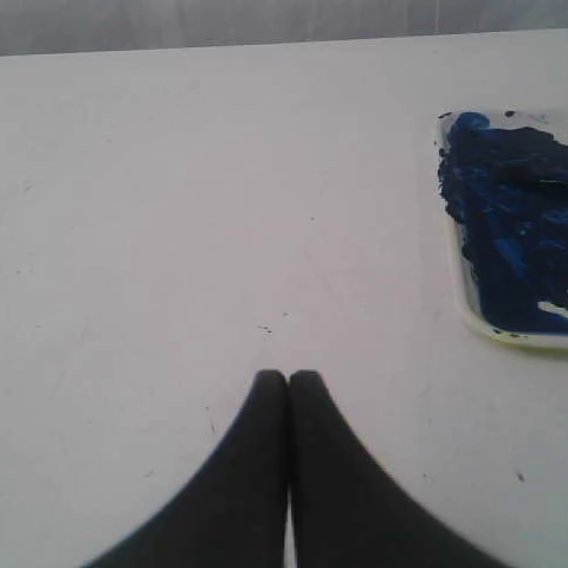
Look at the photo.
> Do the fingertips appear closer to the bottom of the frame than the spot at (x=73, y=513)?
No.
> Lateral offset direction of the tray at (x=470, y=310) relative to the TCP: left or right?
Right!
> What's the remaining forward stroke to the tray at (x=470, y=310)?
That'd be 0.195 meters.
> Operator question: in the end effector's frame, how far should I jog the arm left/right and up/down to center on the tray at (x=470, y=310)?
It's 0.104 meters right and 0.071 meters down.
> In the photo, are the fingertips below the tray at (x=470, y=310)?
Yes.
